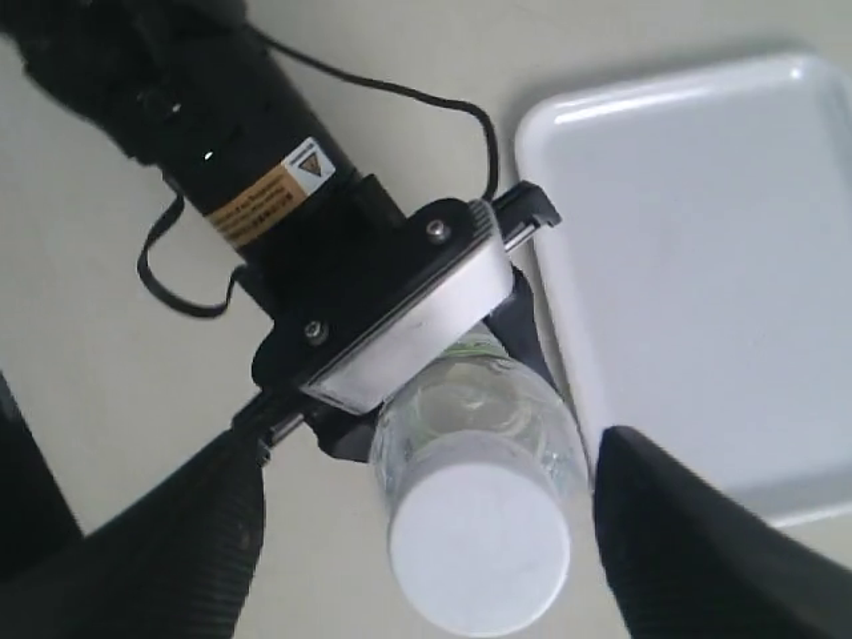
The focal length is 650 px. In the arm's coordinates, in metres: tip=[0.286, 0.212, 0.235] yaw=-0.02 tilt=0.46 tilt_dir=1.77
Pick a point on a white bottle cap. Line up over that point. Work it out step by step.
White bottle cap: at (477, 539)
Where the gripper would land: (440, 459)
Error right in the image ≈ 0.008 m
Error up in the image ≈ -0.017 m
Image right, in the arm's axes = (cos(yaw), sin(yaw)) = (cos(-0.02), sin(-0.02)) = (1.000, -0.020)
Image up, in the arm's axes = (-sin(yaw), cos(yaw)) = (0.020, 1.000)
Move = error right · image right + error up · image up = 0.008 · (1.000, -0.020) + (-0.017) · (0.020, 1.000) = (0.008, -0.017) m
Target = tip + move = (0.286, 0.212) + (0.008, -0.017) = (0.294, 0.195) m
Length of the move = √(0.008² + (-0.017)²) = 0.019 m
Lined up before moving (within 0.02 m)? 0.019 < 0.02, so yes
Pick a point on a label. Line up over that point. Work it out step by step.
Label: at (306, 169)
Where the gripper would land: (440, 459)
Error right in the image ≈ -0.053 m
Error up in the image ≈ 0.086 m
Image right, in the arm's axes = (cos(yaw), sin(yaw)) = (cos(-0.02), sin(-0.02)) = (1.000, -0.020)
Image up, in the arm's axes = (-sin(yaw), cos(yaw)) = (0.020, 1.000)
Move = error right · image right + error up · image up = -0.053 · (1.000, -0.020) + 0.086 · (0.020, 1.000) = (-0.051, 0.087) m
Target = tip + move = (0.286, 0.212) + (-0.051, 0.087) = (0.235, 0.299) m
Length of the move = √((-0.051)² + 0.087²) = 0.101 m
Lined up before moving (within 0.02 m)? 0.101 ≥ 0.02, so no
